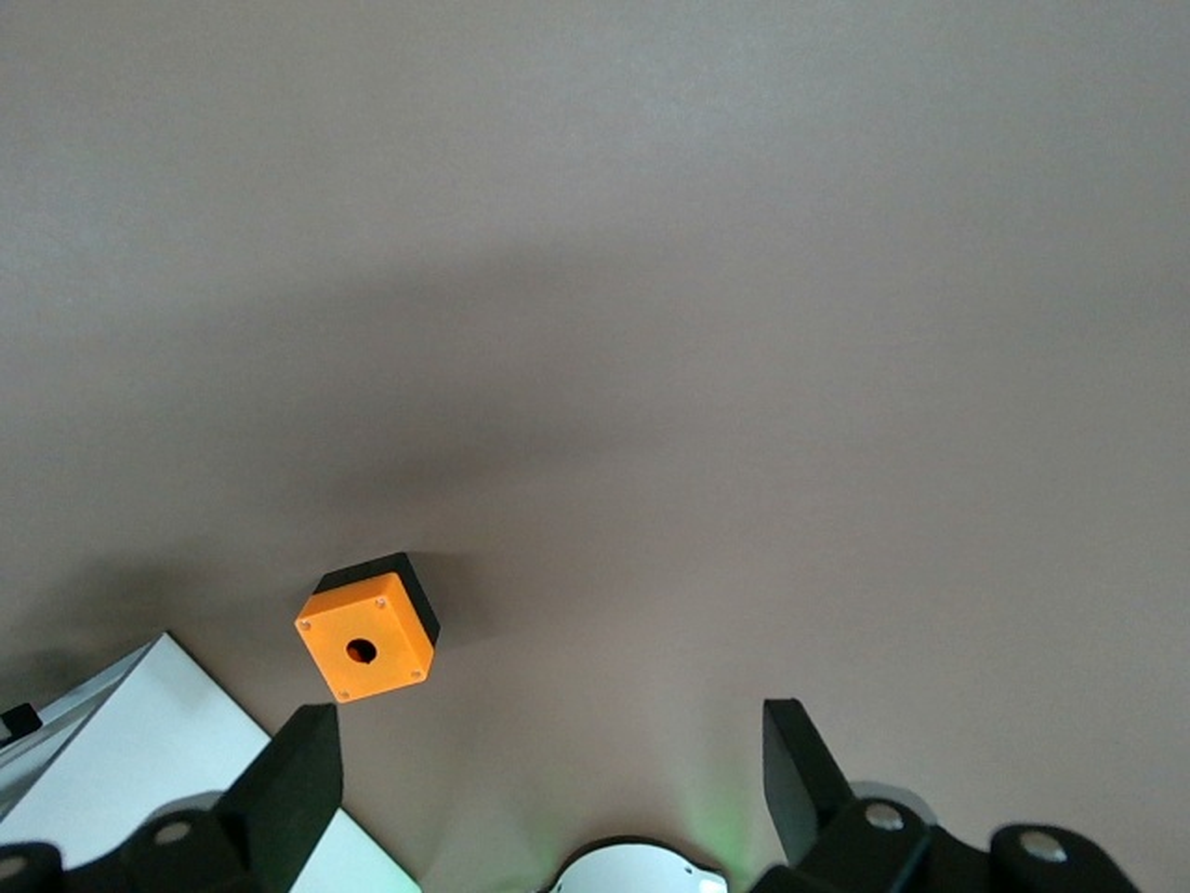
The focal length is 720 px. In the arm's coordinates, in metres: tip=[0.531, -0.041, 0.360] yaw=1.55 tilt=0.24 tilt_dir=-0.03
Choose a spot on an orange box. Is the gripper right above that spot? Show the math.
Orange box: at (365, 624)
Where the gripper would land: (579, 351)
Gap right in the picture ≈ -0.154 m
Gap up in the picture ≈ -0.181 m
Picture right, in the arm's axes = (cos(yaw), sin(yaw)) = (cos(1.55), sin(1.55)) = (0.021, 1.000)
Picture up, in the arm's axes = (-sin(yaw), cos(yaw)) = (-1.000, 0.021)
Move = gap right × picture right + gap up × picture up = -0.154 × (0.021, 1.000) + (-0.181) × (-1.000, 0.021) = (0.178, -0.158) m
Goal = tip + move = (0.531, -0.041) + (0.178, -0.158) = (0.709, -0.199) m
Distance to move = √(0.178² + (-0.158)²) = 0.238 m
Lined up (within 0.02 m)? 0.238 ≥ 0.02, so no
